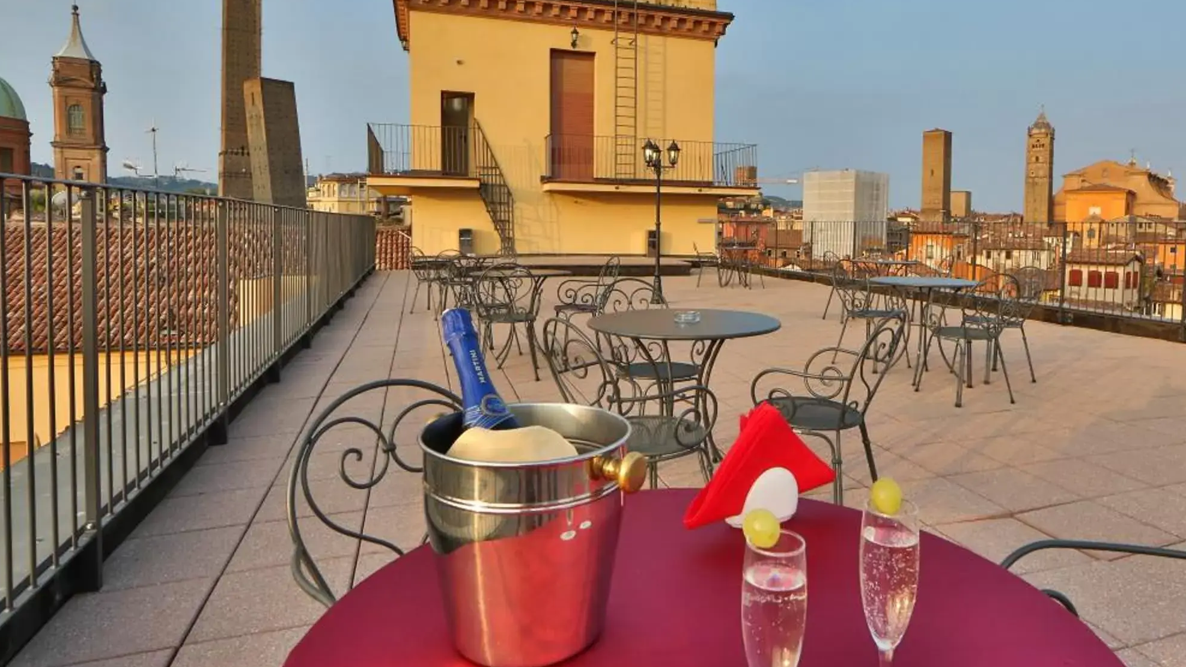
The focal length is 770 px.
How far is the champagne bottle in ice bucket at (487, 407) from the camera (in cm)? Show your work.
Opposite edges: (446, 309), (563, 459)
True size ≈ 21.5 cm
Size in pixels = √((563 - 446)² + (459 - 309)²) = 190 px
Distance = focal length · true size / size in pixels = 770 · 21.5 / 190 = 87.1 cm
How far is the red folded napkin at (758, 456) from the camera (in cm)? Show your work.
Opposite edges: (683, 522), (834, 470)
True size ≈ 22.4 cm
Size in pixels = √((834 - 683)² + (522 - 470)²) = 160 px
Distance = focal length · true size / size in pixels = 770 · 22.4 / 160 = 107.8 cm
